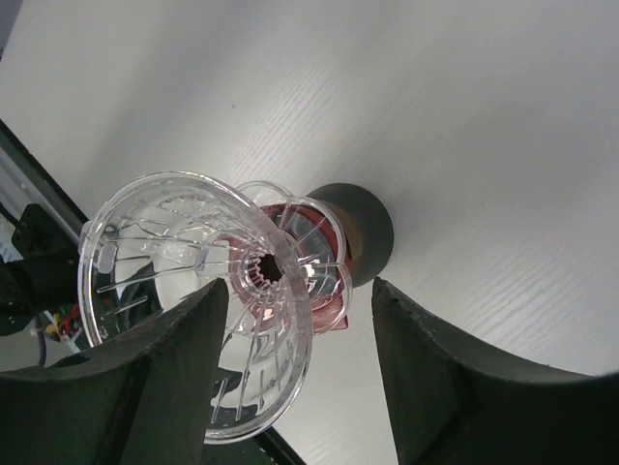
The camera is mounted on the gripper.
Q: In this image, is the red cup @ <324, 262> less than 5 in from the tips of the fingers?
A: yes
